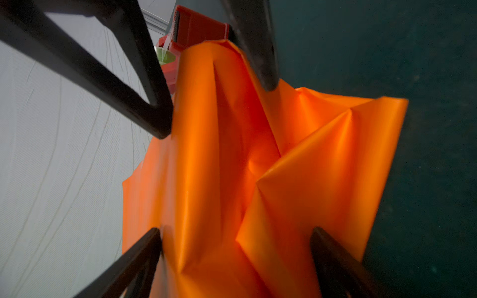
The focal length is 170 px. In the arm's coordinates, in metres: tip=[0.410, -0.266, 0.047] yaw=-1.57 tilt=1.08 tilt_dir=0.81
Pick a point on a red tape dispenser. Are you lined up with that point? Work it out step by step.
Red tape dispenser: at (199, 28)
Spot straight below the gripper: (236, 239)
Gap right in the image ≈ -0.063 m
Gap up in the image ≈ 0.178 m
Image right, in the arm's axes = (cos(yaw), sin(yaw)) = (cos(-1.57), sin(-1.57)) = (0.001, -1.000)
Image up, in the arm's axes = (-sin(yaw), cos(yaw)) = (1.000, 0.001)
Move = gap right × image right + gap up × image up = -0.063 × (0.001, -1.000) + 0.178 × (1.000, 0.001) = (0.178, 0.063) m
New position = tip + move = (0.410, -0.266) + (0.178, 0.063) = (0.588, -0.203) m
Length of the move = √(0.178² + 0.063²) = 0.189 m
Lined up (within 0.02 m)? 0.189 ≥ 0.02, so no
